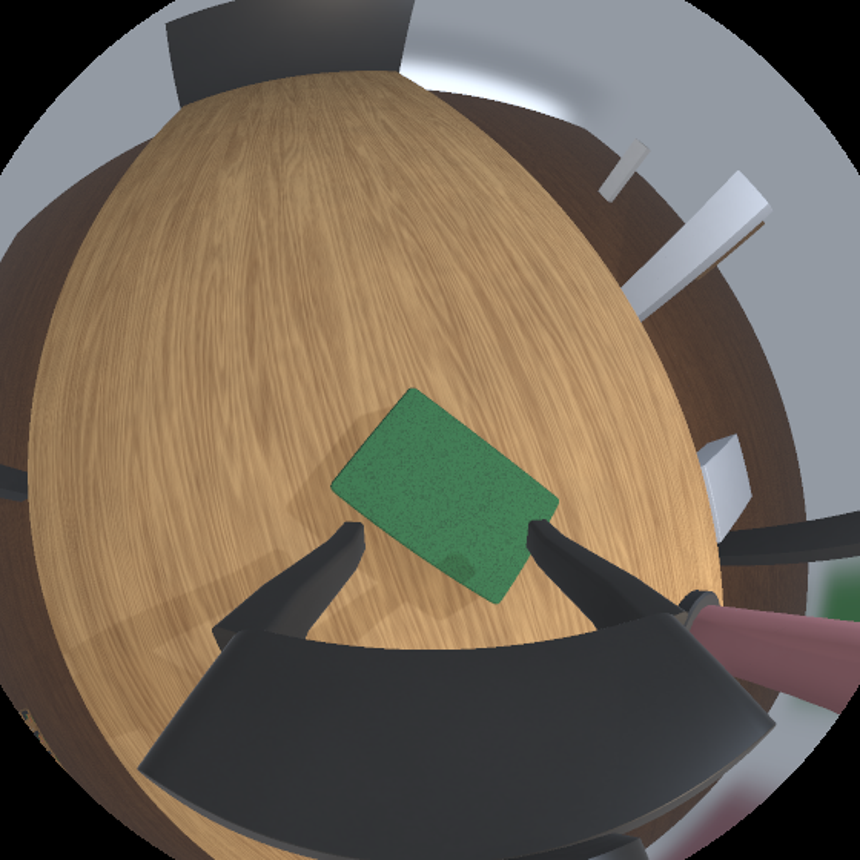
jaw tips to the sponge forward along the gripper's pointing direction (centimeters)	2.5
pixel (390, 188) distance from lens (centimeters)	26.1
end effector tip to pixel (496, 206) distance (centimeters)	34.2
